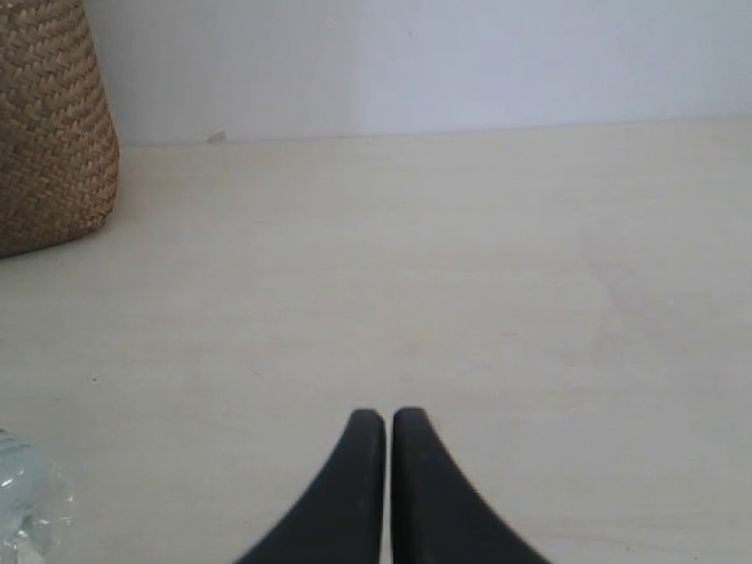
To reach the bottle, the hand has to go left.
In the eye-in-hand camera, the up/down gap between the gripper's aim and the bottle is 5.6 inches down.
